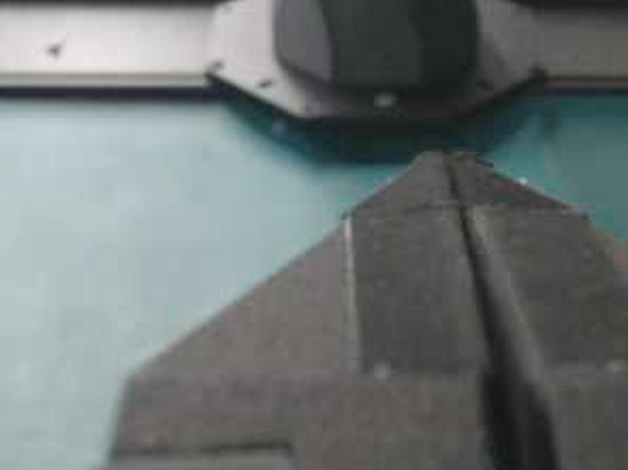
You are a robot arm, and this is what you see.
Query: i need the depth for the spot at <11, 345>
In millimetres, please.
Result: Approx. 488 mm.
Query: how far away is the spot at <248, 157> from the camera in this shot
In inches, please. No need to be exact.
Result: Approx. 23 in.
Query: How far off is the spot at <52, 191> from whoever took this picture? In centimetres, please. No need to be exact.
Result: Approx. 57 cm.
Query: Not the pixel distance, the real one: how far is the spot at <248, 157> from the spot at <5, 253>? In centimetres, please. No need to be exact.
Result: Approx. 11 cm.
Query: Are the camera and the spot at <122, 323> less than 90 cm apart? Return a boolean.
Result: True
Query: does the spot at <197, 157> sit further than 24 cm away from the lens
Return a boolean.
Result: True
